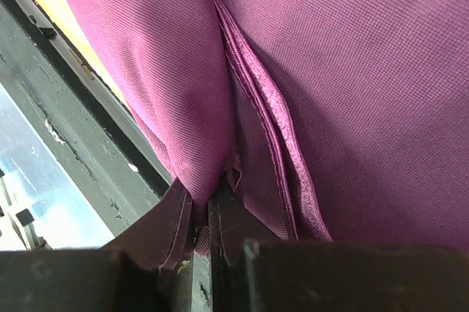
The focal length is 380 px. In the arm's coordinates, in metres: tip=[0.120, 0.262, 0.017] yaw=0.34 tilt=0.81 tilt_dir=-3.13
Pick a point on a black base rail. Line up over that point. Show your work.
Black base rail: at (52, 93)
Spot straight below the gripper: (217, 166)
Gap right in the picture ≈ -0.165 m
Gap up in the picture ≈ -0.034 m (measured in the arm's xy plane; from this camera angle, the point appears above the landing spot)
Picture right, in the arm's axes = (cos(yaw), sin(yaw)) = (cos(0.34), sin(0.34)) = (0.943, 0.333)
Picture up, in the arm's axes = (-sin(yaw), cos(yaw)) = (-0.333, 0.943)
Move = gap right * picture right + gap up * picture up = -0.165 * (0.943, 0.333) + (-0.034) * (-0.333, 0.943) = (-0.144, -0.087) m
Target = tip + move = (0.120, 0.262) + (-0.144, -0.087) = (-0.024, 0.175) m
Distance to move = sqrt((-0.144)^2 + (-0.087)^2) = 0.168 m
Lined up before moving (within 0.02 m)? 0.168 >= 0.02, so no
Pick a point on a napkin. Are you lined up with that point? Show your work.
Napkin: at (403, 58)
Spot straight below the gripper: (217, 166)
Gap right in the picture ≈ 0.057 m
Gap up in the picture ≈ 0.067 m
Picture right, in the arm's axes = (cos(yaw), sin(yaw)) = (cos(0.34), sin(0.34)) = (0.943, 0.333)
Picture up, in the arm's axes = (-sin(yaw), cos(yaw)) = (-0.333, 0.943)
Move = gap right * picture right + gap up * picture up = 0.057 * (0.943, 0.333) + 0.067 * (-0.333, 0.943) = (0.031, 0.082) m
Target = tip + move = (0.120, 0.262) + (0.031, 0.082) = (0.151, 0.344) m
Distance to move = sqrt(0.031^2 + 0.082^2) = 0.088 m
Lined up (within 0.02 m)? 0.088 >= 0.02, so no
